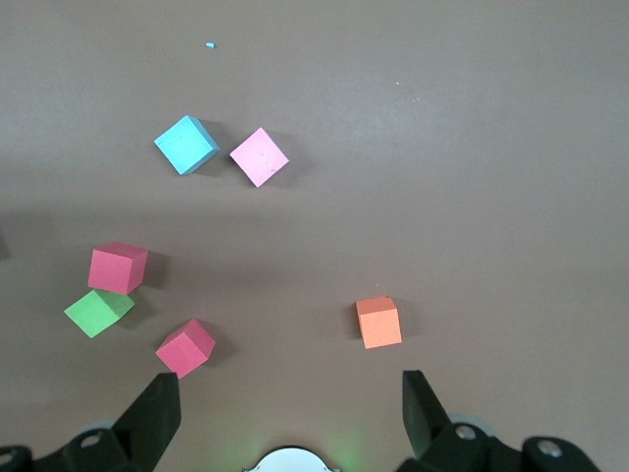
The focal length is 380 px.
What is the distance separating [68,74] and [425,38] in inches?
21.17

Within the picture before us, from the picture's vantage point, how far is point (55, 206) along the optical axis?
60.3 cm

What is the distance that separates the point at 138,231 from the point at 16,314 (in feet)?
0.843

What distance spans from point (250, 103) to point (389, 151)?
0.229m

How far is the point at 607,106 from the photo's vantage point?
0.594m

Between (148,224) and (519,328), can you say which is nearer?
(148,224)

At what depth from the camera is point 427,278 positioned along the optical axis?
64.8 cm

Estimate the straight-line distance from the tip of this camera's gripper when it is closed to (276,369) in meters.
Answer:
0.545

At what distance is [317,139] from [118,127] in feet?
1.013

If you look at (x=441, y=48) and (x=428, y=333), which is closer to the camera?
(x=441, y=48)

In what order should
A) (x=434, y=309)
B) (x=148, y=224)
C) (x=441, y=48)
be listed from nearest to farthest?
(x=441, y=48) < (x=148, y=224) < (x=434, y=309)

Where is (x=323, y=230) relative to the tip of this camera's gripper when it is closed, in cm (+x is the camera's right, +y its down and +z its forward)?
(2.2, -7.1, 46.2)

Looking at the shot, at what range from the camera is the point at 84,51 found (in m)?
0.559

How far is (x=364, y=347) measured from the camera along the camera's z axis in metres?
0.673

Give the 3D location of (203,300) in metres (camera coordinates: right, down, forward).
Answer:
(-0.192, 0.107, 0.647)

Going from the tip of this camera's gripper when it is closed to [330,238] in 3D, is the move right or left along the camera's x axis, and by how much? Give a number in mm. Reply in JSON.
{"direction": "right", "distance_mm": 34}

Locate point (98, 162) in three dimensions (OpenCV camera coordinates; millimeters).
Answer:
(-342, -117, 592)

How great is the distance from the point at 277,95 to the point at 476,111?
0.310m

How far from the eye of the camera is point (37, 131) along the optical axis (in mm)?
579

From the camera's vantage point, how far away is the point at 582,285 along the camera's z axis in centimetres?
65.8

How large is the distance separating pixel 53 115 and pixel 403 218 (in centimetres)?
56.9

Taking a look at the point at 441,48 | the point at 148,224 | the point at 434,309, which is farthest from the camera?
the point at 434,309

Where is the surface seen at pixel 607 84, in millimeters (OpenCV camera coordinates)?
(453, -239, 587)

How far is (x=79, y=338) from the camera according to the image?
0.651 meters

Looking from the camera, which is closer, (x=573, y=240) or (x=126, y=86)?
(x=126, y=86)

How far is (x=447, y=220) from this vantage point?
0.627m

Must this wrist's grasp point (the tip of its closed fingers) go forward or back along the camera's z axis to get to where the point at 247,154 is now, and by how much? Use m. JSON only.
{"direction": "forward", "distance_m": 0.379}
